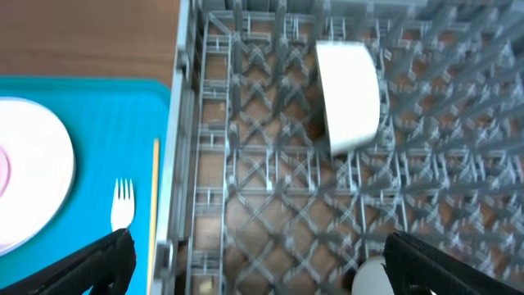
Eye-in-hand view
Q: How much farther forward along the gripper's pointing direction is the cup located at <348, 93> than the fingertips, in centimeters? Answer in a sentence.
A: Along the gripper's pointing direction, the cup located at <348, 93> lies ahead of the fingertips by 15.6 cm.
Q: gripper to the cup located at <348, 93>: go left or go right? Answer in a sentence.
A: To bring the tool in line with the cup located at <348, 93>, nudge it right.
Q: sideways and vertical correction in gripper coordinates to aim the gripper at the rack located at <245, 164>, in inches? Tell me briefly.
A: Shift 0.8 in left and 3.4 in down.
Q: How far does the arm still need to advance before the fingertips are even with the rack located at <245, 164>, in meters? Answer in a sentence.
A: Along where the gripper points, the separation between its tips and the rack located at <245, 164> is 0.220 m.
